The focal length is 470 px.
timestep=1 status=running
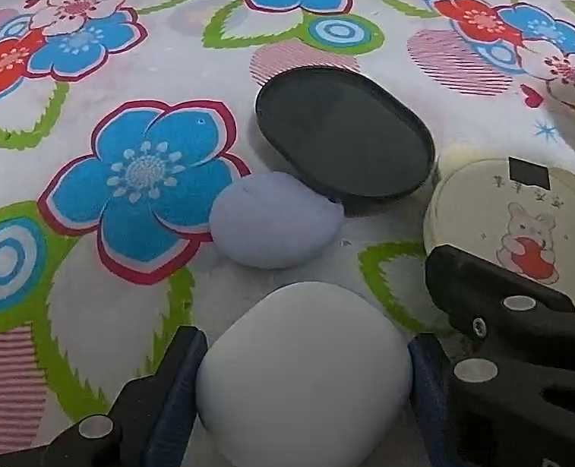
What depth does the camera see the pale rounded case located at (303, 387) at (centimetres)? The depth is 10.1 cm.
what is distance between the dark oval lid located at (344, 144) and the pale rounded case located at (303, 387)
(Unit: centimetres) Best guess: 9.3 cm.
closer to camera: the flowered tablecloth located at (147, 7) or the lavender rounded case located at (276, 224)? The lavender rounded case is closer.
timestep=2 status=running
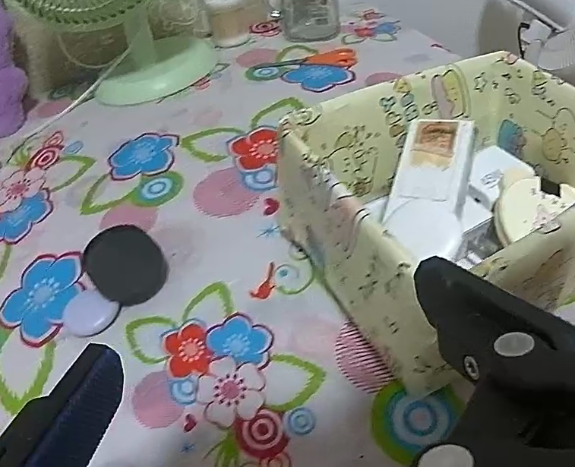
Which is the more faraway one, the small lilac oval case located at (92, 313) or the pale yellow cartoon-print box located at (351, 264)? The small lilac oval case sits farther back.
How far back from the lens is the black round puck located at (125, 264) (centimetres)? 31.5 cm from the camera.
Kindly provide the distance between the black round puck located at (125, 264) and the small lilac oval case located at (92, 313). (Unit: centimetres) Approximately 4.2 cm.
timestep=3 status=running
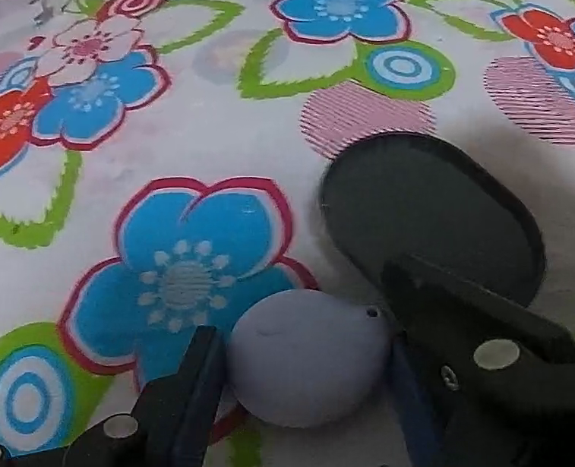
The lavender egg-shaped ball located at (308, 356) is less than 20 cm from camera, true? Yes
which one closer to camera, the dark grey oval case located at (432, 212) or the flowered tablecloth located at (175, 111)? It's the dark grey oval case.
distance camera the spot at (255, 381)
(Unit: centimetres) The spot at (255, 381) sits about 11.2 cm away.
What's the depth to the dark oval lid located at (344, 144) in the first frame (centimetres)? I'd estimate 16.5 cm.
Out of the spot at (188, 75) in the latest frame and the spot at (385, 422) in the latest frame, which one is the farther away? The spot at (188, 75) in the latest frame is deeper.
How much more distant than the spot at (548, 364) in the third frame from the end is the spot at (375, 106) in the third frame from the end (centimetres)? 10.4 cm behind.
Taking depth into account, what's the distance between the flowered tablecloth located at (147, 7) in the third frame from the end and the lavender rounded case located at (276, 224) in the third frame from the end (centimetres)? 19.4 cm or so.
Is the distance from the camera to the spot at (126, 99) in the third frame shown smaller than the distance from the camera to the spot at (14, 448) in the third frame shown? No
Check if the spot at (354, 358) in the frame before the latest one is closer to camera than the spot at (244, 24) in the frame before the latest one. Yes
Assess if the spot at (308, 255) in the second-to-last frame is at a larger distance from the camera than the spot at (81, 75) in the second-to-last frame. No
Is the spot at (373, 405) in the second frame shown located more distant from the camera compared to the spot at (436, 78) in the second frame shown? No
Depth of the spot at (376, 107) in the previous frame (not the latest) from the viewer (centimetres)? Estimated at 28.5 cm.
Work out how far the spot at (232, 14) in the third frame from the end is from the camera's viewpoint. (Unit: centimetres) 25.2 cm from the camera.
